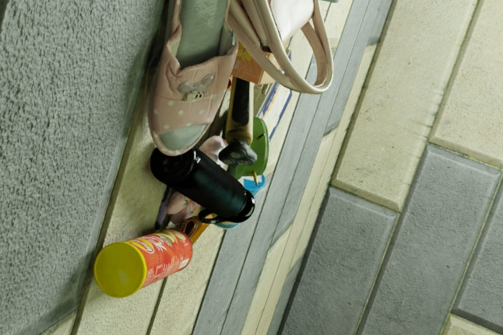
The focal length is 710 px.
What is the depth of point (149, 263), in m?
0.982
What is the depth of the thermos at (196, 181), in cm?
107.2
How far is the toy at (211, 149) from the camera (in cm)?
117.2
